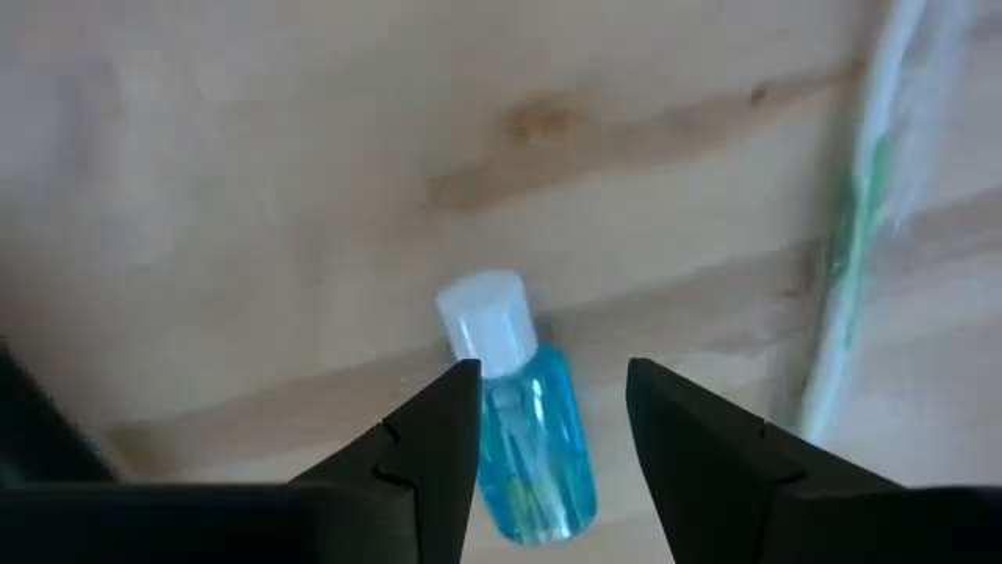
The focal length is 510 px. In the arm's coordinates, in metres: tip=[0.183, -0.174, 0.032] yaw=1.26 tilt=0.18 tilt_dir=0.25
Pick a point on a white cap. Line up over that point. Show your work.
White cap: at (492, 325)
Where the gripper would land: (531, 303)
Error right in the picture ≈ -0.011 m
Error up in the picture ≈ -0.002 m
Picture right, in the arm's axes = (cos(yaw), sin(yaw)) = (cos(1.26), sin(1.26)) = (0.306, 0.952)
Picture up, in the arm's axes = (-sin(yaw), cos(yaw)) = (-0.952, 0.306)
Move = error right * picture right + error up * picture up = -0.011 * (0.306, 0.952) + (-0.002) * (-0.952, 0.306) = (-0.001, -0.011) m
Goal = tip + move = (0.183, -0.174) + (-0.001, -0.011) = (0.182, -0.185) m
Length of the move = sqrt((-0.001)^2 + (-0.011)^2) = 0.011 m
Lined up to begin with (within 0.02 m)? 0.011 < 0.02, so yes
